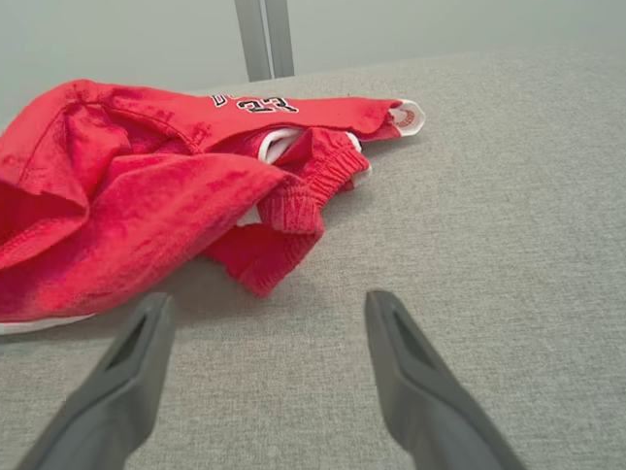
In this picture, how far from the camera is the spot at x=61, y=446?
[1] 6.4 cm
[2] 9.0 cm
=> [1]
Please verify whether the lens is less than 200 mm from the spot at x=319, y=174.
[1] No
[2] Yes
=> [1]
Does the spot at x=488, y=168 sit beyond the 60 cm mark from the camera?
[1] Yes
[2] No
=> [2]
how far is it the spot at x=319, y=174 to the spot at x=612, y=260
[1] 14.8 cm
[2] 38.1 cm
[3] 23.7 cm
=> [1]
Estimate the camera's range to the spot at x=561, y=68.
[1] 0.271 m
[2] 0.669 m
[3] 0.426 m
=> [3]
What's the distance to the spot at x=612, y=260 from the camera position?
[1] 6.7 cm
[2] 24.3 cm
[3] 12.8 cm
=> [2]
